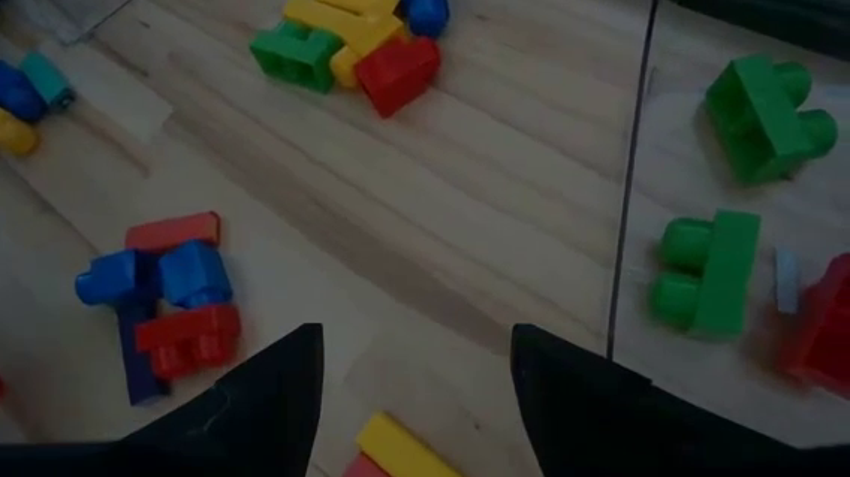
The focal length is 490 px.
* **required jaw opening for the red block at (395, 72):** 42 mm
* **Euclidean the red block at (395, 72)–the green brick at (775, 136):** 224 mm
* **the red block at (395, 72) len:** 60 mm
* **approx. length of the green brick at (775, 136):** 69 mm
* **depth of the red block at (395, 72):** 336 mm
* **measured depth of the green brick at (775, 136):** 257 mm
